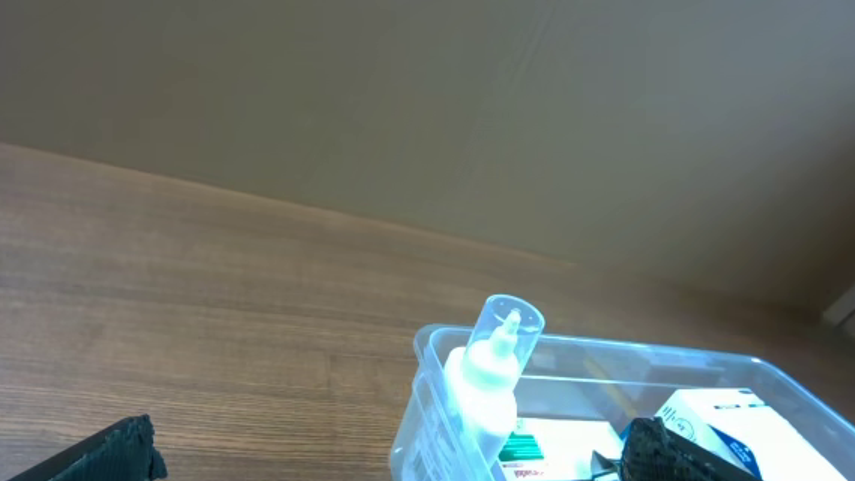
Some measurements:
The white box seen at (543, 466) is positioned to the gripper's right.
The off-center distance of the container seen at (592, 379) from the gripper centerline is 14.2 cm right.
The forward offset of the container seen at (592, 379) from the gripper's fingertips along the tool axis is 20.3 cm.
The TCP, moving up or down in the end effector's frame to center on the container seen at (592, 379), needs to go 14.7 cm down.
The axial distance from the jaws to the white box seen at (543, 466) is 15.0 cm.
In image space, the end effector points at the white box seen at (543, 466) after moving down.
